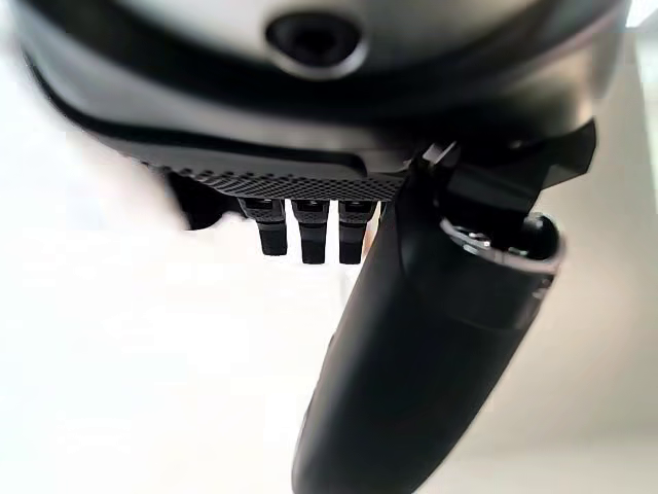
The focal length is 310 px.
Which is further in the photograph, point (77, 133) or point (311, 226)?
point (77, 133)

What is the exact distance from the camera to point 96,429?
0.632 feet

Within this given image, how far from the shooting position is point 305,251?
0.629ft

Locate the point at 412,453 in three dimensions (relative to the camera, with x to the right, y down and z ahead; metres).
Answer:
(0.016, 0.047, 0.075)

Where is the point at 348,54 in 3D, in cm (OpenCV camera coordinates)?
(0.1, -2.8, 4.3)

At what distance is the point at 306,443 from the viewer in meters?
0.089

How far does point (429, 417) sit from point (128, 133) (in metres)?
0.083

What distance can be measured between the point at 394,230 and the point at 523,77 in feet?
0.104

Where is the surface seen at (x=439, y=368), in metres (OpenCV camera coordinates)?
(0.020, 0.023, 0.065)

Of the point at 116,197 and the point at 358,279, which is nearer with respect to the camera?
the point at 358,279

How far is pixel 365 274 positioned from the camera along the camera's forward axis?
0.072m

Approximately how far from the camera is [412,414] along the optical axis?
7.0 centimetres

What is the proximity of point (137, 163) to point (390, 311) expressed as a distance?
0.303 m

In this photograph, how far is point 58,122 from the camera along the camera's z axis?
0.208 metres

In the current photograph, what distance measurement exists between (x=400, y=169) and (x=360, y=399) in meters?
0.052

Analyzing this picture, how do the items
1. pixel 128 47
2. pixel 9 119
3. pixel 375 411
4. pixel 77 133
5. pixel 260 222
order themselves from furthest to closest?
pixel 77 133, pixel 9 119, pixel 260 222, pixel 375 411, pixel 128 47

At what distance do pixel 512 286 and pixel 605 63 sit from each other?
0.120 feet

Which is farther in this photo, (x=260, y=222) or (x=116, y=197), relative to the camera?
(x=116, y=197)

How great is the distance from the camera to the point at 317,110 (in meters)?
0.050

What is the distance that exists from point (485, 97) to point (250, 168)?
0.046 meters

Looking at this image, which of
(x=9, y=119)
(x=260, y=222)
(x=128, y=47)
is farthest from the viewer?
(x=9, y=119)

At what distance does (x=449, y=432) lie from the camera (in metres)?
0.072

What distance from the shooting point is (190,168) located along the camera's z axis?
0.221 feet
